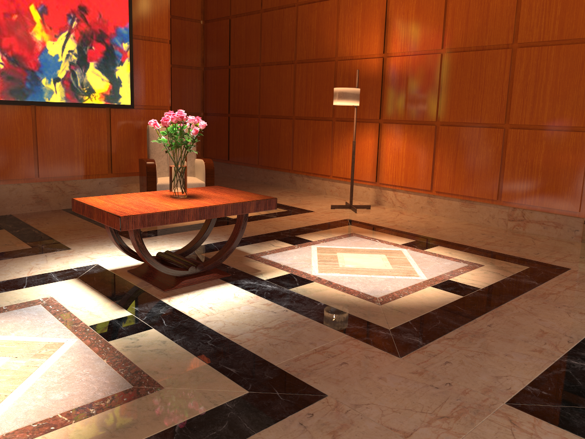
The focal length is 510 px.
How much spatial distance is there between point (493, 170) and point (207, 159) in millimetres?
3101

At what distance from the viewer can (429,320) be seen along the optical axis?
2.86 meters

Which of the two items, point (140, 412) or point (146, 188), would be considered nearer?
point (140, 412)

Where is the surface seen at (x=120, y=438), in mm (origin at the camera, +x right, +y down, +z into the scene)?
(-597, 827, 1754)

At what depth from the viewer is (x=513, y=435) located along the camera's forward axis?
184 cm

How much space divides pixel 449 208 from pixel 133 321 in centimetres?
413

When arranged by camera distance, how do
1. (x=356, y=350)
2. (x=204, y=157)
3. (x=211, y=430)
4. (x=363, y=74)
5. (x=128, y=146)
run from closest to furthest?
(x=211, y=430), (x=356, y=350), (x=128, y=146), (x=363, y=74), (x=204, y=157)

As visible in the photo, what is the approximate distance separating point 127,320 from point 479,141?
417 cm

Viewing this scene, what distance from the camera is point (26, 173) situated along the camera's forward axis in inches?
208

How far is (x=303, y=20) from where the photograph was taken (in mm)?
7181

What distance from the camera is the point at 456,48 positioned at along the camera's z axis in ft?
18.2

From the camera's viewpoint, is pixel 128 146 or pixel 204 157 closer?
pixel 128 146

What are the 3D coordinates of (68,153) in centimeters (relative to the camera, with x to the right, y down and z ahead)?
(-246, -50, 555)

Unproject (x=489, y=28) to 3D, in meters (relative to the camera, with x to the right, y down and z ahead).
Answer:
(2.04, -1.77, 5.26)

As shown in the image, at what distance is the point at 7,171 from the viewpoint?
5163mm

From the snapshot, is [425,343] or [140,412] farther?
[425,343]

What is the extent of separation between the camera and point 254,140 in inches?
324

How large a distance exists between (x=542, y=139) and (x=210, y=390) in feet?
13.9

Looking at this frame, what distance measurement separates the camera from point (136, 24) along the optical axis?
5870 millimetres

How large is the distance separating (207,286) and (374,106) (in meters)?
3.91

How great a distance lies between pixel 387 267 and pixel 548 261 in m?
1.41

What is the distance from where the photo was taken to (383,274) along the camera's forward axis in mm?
3679

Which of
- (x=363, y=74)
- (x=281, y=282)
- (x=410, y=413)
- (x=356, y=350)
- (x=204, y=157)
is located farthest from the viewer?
(x=204, y=157)
